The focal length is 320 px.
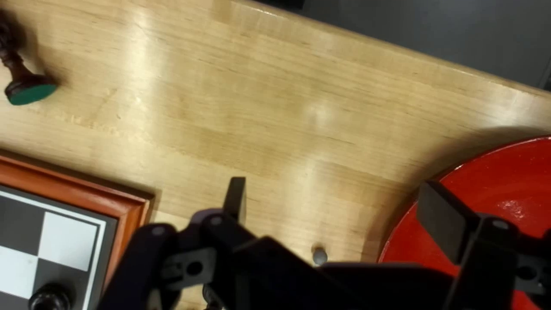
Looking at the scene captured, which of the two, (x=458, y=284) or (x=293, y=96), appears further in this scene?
(x=293, y=96)

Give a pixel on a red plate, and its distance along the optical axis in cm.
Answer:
(508,181), 24.6 cm

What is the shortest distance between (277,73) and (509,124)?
0.604 ft

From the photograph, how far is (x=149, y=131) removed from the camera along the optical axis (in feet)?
0.82

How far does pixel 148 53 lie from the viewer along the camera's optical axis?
23.9 centimetres

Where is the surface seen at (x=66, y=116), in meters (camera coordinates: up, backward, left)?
(0.030, -0.247, 0.164)

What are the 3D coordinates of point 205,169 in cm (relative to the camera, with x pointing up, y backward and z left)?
(-1.1, -25.4, 5.7)

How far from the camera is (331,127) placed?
0.25 meters

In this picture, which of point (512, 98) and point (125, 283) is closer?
point (125, 283)

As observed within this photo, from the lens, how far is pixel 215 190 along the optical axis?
0.843 ft

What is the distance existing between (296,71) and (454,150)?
0.14 metres

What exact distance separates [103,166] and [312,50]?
18.9 centimetres

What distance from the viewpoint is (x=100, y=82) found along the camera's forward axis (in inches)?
9.55

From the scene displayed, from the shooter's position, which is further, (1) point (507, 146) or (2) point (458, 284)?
(1) point (507, 146)

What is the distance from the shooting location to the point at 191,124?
0.25m

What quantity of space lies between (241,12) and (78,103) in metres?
0.14

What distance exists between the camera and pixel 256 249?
9.2cm

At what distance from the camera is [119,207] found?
24.1 cm
